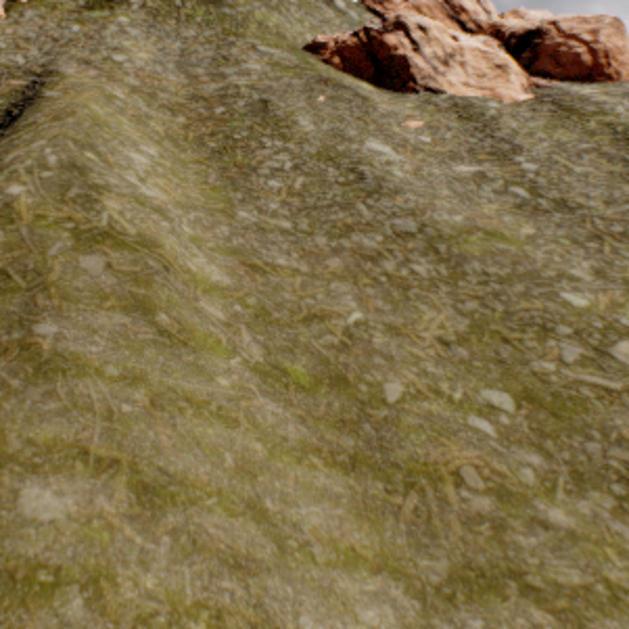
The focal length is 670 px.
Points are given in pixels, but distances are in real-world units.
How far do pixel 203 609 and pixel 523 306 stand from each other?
17.8 meters

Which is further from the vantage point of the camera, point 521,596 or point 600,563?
point 600,563

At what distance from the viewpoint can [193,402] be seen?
63.8 ft

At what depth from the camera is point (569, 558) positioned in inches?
745

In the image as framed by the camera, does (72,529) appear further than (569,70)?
No

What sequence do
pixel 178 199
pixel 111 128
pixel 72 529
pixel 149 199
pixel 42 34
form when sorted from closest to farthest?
1. pixel 72 529
2. pixel 149 199
3. pixel 178 199
4. pixel 111 128
5. pixel 42 34

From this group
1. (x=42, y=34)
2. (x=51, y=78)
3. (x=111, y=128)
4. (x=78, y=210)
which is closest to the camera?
(x=78, y=210)

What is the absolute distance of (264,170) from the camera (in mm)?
35016

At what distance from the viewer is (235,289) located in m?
25.2

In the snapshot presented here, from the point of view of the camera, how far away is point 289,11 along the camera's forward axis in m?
62.9

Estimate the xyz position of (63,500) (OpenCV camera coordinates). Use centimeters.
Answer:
(-550, 391, 1520)

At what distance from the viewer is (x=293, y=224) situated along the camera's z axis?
31.1 metres

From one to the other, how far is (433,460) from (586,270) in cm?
1336

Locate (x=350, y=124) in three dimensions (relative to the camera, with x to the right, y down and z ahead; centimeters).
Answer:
(220, -1183, 4027)

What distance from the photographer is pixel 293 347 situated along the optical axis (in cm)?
2395

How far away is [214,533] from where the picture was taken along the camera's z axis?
15795mm

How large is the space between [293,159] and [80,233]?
1537 centimetres

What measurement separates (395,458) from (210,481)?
19.7 feet

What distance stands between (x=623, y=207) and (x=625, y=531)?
19329 millimetres

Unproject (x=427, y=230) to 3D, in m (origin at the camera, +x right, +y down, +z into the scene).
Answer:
(5.14, -4.02, 31.28)

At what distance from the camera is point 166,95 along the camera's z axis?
42425 mm

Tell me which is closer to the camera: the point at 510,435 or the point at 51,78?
the point at 510,435

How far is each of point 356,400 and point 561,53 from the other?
1626 inches
